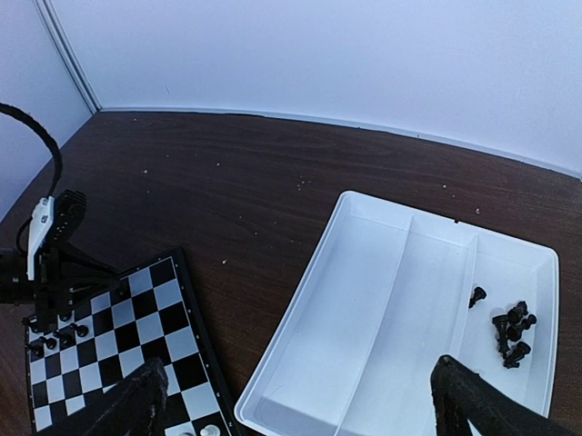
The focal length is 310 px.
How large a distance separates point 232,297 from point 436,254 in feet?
0.778

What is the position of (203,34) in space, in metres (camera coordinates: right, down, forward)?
(-0.166, -0.325, 0.473)

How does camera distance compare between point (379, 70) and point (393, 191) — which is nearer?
point (393, 191)

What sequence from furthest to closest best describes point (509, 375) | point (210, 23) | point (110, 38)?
point (110, 38) → point (210, 23) → point (509, 375)

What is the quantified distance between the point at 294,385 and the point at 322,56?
0.454m

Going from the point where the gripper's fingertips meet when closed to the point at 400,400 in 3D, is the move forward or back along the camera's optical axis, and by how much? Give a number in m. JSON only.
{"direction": "forward", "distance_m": 0.149}

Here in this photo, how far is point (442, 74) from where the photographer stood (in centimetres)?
39.5

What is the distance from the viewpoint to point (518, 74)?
1.111 ft

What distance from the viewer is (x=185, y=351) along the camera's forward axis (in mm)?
281

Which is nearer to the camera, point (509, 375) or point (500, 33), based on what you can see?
point (509, 375)

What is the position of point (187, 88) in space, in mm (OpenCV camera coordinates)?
(-225, -266, 583)

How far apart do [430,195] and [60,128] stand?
34.24 inches

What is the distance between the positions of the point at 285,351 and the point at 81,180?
512mm

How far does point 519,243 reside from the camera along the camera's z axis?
282 mm

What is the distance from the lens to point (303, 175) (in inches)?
17.18

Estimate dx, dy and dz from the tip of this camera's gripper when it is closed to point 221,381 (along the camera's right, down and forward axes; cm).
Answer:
(-7.2, 10.5, 16.8)

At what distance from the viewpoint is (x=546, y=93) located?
1.104ft

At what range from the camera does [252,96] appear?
552 millimetres

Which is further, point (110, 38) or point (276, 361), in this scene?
point (110, 38)

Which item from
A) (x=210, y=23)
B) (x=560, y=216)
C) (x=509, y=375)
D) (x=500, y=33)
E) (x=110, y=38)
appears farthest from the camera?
(x=110, y=38)

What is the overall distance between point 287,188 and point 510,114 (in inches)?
14.81

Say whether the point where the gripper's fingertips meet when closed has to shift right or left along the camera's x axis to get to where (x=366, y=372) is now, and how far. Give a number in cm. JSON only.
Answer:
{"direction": "right", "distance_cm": 6.6}

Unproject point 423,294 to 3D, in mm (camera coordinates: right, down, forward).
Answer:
(136, 85, 303)

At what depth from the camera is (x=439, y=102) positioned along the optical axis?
0.431 metres

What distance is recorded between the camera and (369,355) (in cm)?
27.3

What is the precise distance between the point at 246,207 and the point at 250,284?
11.5 cm

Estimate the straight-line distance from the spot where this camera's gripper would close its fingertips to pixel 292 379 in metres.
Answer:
0.204
